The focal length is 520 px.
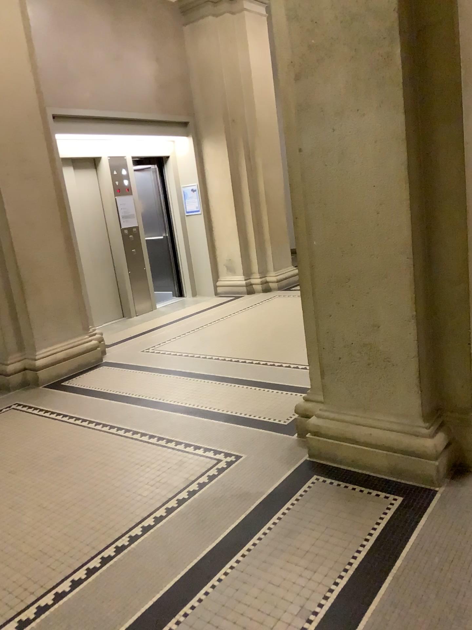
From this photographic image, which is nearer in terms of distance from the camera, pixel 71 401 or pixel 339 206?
pixel 339 206

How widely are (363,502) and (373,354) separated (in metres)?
0.69

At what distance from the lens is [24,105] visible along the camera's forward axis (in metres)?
4.65

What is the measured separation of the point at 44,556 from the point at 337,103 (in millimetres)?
2412

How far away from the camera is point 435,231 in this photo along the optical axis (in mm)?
2457

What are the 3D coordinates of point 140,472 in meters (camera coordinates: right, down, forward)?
(-0.53, 0.93, 2.94)

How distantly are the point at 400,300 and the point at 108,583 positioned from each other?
175 cm

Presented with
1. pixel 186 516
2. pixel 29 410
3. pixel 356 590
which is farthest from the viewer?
pixel 29 410

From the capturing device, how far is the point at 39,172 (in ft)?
16.0

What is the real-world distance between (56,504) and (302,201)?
79.3 inches

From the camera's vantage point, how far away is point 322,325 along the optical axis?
276 centimetres

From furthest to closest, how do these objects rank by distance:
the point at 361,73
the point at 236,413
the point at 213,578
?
the point at 236,413
the point at 361,73
the point at 213,578

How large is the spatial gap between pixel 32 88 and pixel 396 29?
363 cm

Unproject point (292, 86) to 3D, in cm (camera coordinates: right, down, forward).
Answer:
(28, -109, 257)

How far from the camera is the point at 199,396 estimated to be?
13.1 feet

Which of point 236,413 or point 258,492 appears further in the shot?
point 236,413

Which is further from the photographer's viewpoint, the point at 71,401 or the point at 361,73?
the point at 71,401

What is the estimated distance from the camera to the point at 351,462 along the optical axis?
2.69 meters

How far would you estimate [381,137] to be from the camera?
7.55ft

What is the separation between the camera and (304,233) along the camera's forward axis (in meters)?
2.67

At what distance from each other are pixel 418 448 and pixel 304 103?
1736mm

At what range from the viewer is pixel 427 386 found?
2617 millimetres

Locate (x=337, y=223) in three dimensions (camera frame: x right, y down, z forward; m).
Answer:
(0.50, -0.41, 2.54)
